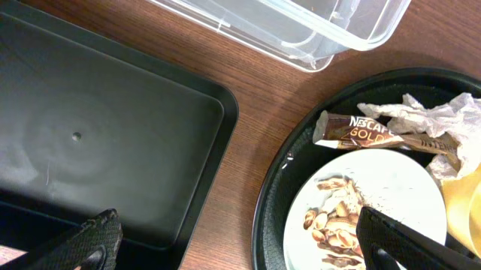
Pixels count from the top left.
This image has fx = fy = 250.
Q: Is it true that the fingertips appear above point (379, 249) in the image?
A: Yes.
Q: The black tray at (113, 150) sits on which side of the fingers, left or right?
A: Going by the photo, left.
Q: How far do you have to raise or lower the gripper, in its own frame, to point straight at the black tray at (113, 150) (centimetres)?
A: You'd move 4.6 cm down.
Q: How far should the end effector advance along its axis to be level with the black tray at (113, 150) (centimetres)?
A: Approximately 13.7 cm.
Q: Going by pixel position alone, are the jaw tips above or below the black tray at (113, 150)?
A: The jaw tips appear below the black tray at (113, 150) in the photo.
